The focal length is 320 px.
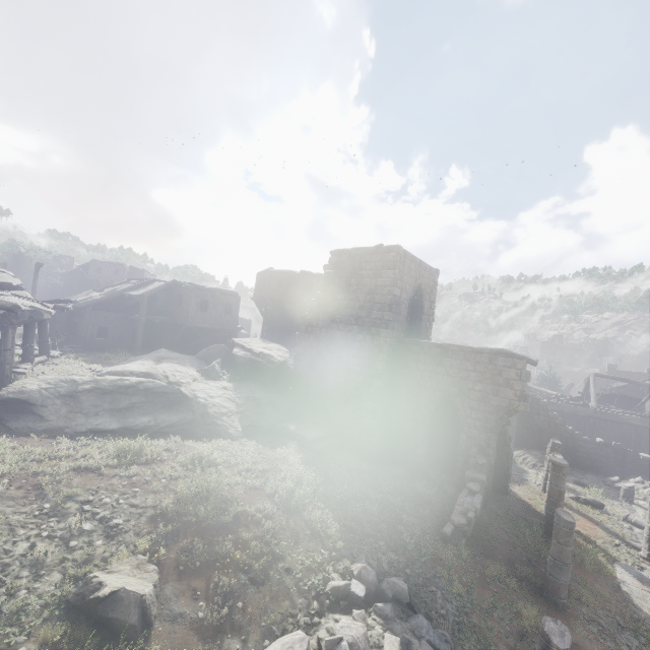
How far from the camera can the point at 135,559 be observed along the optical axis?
6895 mm

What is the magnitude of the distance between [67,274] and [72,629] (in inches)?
2427

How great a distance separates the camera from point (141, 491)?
899 centimetres

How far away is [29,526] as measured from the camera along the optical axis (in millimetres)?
7191

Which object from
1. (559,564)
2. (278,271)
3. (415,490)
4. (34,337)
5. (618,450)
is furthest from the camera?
(278,271)

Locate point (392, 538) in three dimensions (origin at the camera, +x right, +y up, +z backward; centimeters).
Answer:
(207, -656, -997)

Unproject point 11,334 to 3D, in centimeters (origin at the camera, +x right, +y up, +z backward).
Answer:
(-1228, -38, -1273)

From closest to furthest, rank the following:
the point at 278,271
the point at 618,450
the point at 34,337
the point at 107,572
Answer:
the point at 107,572 < the point at 34,337 < the point at 618,450 < the point at 278,271

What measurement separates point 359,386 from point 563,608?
10265 mm

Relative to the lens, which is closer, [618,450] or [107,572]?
[107,572]

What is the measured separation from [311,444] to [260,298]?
67.9ft

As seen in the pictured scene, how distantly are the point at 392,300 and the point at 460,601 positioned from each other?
443 inches

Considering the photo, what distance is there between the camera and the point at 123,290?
2455 centimetres

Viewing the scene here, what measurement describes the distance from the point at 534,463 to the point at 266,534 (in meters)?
22.5

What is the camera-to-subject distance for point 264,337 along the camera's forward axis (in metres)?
37.3

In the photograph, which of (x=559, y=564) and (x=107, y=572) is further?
(x=559, y=564)

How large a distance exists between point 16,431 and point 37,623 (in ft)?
26.3

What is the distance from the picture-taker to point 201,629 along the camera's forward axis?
6.36 metres

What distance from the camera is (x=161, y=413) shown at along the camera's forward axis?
14125 millimetres

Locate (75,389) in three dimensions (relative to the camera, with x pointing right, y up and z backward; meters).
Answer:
(-9.90, -2.56, -12.90)

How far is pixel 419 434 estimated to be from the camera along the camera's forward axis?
1564cm

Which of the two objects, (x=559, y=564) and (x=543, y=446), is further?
(x=543, y=446)

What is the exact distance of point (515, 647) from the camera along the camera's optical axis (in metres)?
7.75
